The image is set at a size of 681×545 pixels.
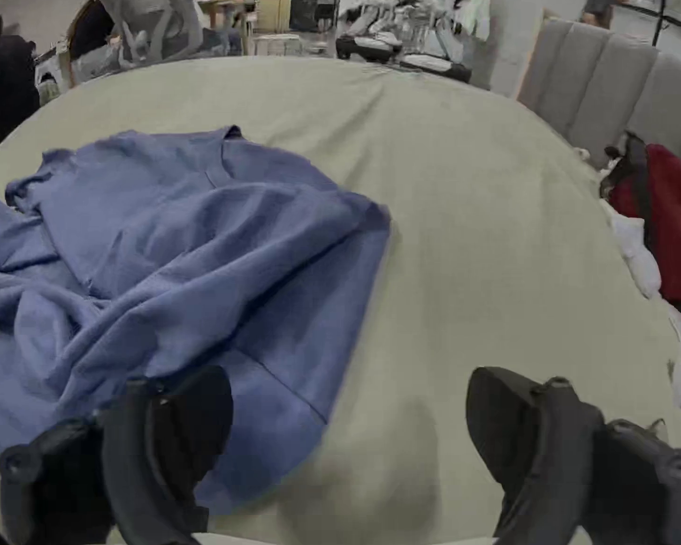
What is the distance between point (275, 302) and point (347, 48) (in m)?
3.538

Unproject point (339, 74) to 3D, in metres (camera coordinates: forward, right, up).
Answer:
(0.498, -0.006, 0.449)

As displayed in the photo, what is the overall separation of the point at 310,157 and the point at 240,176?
7.8 cm

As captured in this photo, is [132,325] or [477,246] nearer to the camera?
[132,325]

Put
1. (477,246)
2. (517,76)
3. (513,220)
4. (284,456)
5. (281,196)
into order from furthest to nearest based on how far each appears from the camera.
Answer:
1. (517,76)
2. (513,220)
3. (477,246)
4. (281,196)
5. (284,456)

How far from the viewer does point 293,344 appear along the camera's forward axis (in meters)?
0.140

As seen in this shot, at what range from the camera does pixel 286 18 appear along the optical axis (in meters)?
3.986

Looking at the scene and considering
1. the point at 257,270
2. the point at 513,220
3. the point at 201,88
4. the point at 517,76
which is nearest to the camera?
the point at 257,270

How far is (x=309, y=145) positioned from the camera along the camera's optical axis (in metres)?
0.269

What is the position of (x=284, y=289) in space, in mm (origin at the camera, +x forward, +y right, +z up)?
(159, -34, -10)

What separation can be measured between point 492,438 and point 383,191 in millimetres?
205

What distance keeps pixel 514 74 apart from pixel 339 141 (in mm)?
2881

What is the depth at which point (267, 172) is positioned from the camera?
215 millimetres

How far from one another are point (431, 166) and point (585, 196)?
0.917 ft

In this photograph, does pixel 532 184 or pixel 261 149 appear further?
pixel 532 184

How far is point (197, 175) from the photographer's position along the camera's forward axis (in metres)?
0.212

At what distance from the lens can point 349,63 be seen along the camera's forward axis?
0.610 meters

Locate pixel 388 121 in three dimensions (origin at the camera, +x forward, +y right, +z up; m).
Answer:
(0.336, 0.068, 0.215)

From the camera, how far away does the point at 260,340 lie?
0.141 m

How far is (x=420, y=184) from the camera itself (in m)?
0.243

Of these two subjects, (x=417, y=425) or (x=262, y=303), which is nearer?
(x=417, y=425)

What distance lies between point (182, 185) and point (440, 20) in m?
2.821

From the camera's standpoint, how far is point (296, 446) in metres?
0.110
